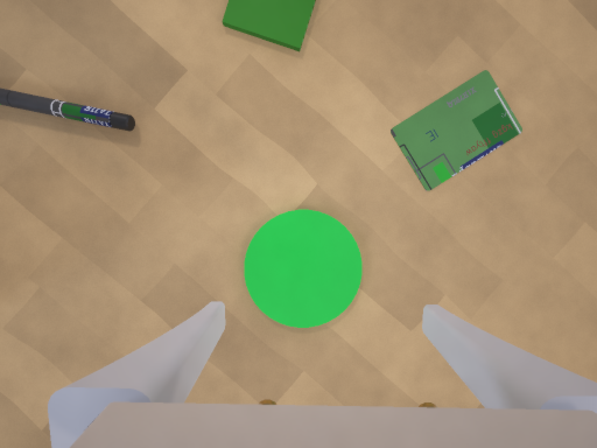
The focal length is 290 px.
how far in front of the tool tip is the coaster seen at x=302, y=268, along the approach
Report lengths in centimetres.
Close to 7.9 cm.
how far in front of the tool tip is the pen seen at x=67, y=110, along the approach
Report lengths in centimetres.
Close to 7.6 cm.
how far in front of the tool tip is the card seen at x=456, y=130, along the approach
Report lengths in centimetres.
Close to 9.8 cm.
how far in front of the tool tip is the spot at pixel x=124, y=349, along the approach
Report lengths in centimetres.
Close to 7.1 cm.
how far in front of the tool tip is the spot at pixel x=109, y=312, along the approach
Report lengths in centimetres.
Close to 7.3 cm.
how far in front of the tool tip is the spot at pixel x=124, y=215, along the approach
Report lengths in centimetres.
Close to 8.1 cm.
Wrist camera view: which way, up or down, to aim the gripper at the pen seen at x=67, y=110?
In the picture, up.
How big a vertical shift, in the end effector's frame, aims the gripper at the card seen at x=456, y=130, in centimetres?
About 10.0 cm up.
